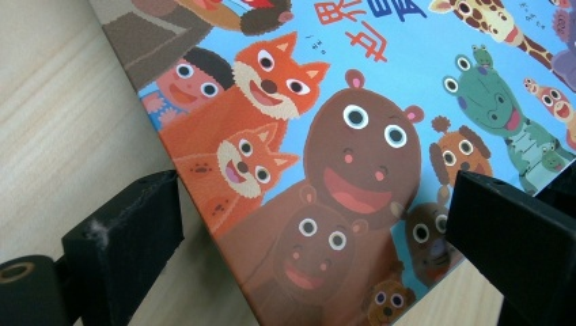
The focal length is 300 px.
[request] How far apart are the cover at x=367, y=136 and the spot at pixel x=317, y=242 in real space, point to point? No need to be exact.
[reply] 4 cm
[request] Guess how far the spot at pixel x=448, y=163 is from the lens. No need to be exact.
[reply] 10 cm
[request] I'd like the distance from the camera to the cover at x=367, y=136. No need to be exact.
[reply] 9 cm
[request] Check which of the spot at pixel x=288, y=270 and the spot at pixel x=22, y=74 is farther from the camera.
[reply] the spot at pixel x=22, y=74
[request] What's the 3D distance the spot at pixel x=329, y=148 to the spot at pixel x=448, y=163? No need to be exact.
[reply] 4 cm
[request] depth from camera for the spot at pixel x=317, y=242
No need to be exact.
[reply] 8 cm
[request] In the actual world, the spot at pixel x=288, y=270 is how far from the spot at pixel x=22, y=74? No need to be exact.
[reply] 13 cm
[request] Find the depth of the spot at pixel x=106, y=189. No need to be exact.
[reply] 11 cm
